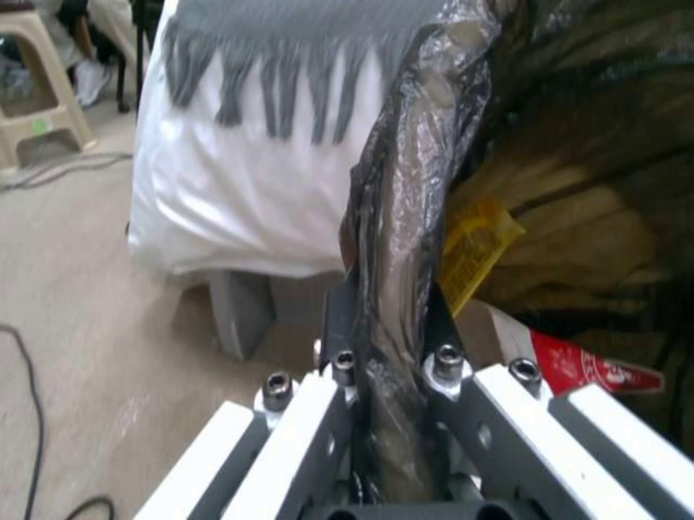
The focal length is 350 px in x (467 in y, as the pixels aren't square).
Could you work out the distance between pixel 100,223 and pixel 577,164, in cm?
around 126.9 cm
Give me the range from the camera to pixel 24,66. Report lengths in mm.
around 1461 mm
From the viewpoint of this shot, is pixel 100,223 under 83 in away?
yep
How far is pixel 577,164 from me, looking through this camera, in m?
around 0.185 m
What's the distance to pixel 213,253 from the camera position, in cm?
around 57.8 cm
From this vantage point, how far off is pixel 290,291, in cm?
around 75.4 cm
